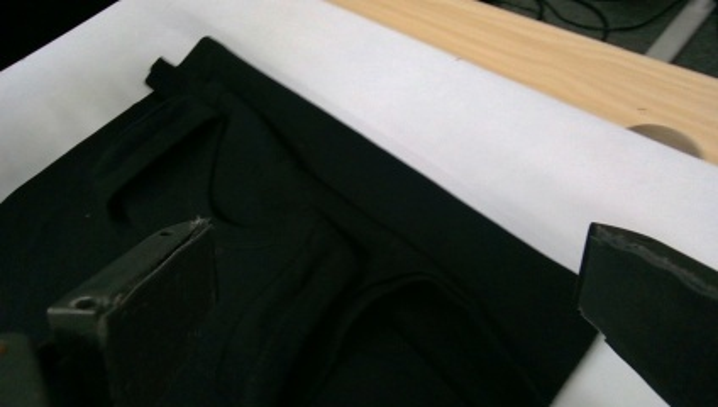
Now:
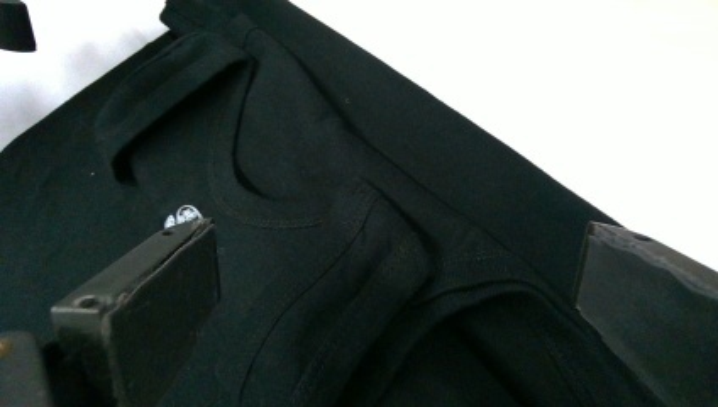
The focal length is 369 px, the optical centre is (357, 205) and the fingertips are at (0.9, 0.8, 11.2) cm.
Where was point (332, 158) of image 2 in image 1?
[288, 191]
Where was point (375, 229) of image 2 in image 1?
[317, 241]
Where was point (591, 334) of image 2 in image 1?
[478, 309]
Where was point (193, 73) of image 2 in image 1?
[176, 129]
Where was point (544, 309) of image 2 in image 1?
[441, 292]
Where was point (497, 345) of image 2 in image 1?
[413, 324]
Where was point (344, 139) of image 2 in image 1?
[298, 176]
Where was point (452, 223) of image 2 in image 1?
[379, 235]
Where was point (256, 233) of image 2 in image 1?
[228, 252]
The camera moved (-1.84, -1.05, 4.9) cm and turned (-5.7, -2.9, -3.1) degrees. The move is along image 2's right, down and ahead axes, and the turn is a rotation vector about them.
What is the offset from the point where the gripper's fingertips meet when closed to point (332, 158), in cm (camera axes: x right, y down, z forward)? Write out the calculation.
Same point in image 1: (288, 191)
Lens distortion: small
Without the rotation = (288, 191) rotated by (5.7, 2.9, 3.1) degrees = (308, 151)
Disparity in x = 308 - 332 = -24 px
Pixels from centre = 308 - 357 = -49 px
Depth = (focal length * move right - pixels from centre * move ahead) / disparity = (369 * (-1.84) - (-49) * 4.9) / (-24) = (-678.96 - (-240.1)) / (-24) = -438.86 / (-24) = 18.3 cm
Right of the camera = (x - centre x) * depth / focal length = (332 - 357) * 18.3 / 369 = -1.2 cm
Down from the camera = (y - centre y) * depth / focal length = (158 - 205) * 18.3 / 369 = -2.3 cm
From the fingertips = (right, down, depth) - fingertips = (-1.2, -2.3, 18.3) - (0.9, 0.8, 11.2) = (-2.1, -3.1, 7.1) cm
Between the fingers? no
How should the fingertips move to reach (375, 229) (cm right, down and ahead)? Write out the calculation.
Same point in image 1: (317, 241)
Lens distortion: small
Without the rotation = (317, 241) rotated by (5.7, 2.9, 3.1) degrees = (335, 202)
Disparity in x = 335 - 375 = -40 px
Pixels from centre = 335 - 357 = -22 px
Depth = (focal length * move right - pixels from centre * move ahead) / disparity = (369 * (-1.84) - (-22) * 4.9) / (-40) = (-678.96 - (-107.8)) / (-40) = -571.16 / (-40) = 14.3 cm
Right of the camera = (x - centre x) * depth / focal length = (375 - 357) * 14.3 / 369 = 0.7 cm
Down from the camera = (y - centre y) * depth / focal length = (229 - 205) * 14.3 / 369 = 0.9 cm
From the fingertips = (right, down, depth) - fingertips = (0.7, 0.9, 14.3) - (0.9, 0.8, 11.2) = (-0.2, 0.1, 3.1) cm
Between the fingers? no
